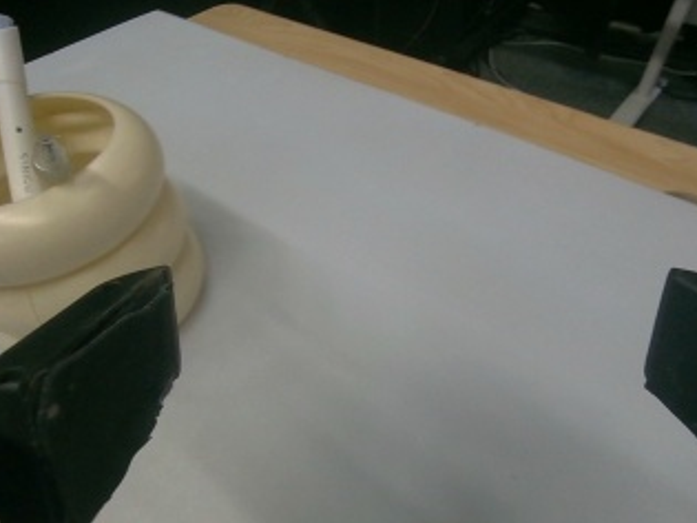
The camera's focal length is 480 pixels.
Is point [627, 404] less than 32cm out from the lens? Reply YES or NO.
YES
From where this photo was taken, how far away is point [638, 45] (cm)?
165.6cm
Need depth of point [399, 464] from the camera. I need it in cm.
19.8cm
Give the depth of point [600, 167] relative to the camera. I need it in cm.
34.1cm
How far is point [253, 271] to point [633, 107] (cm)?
153.1cm
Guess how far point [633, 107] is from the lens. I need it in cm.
141.1cm
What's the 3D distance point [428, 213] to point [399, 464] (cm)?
15.2cm
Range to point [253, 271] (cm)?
27.2cm
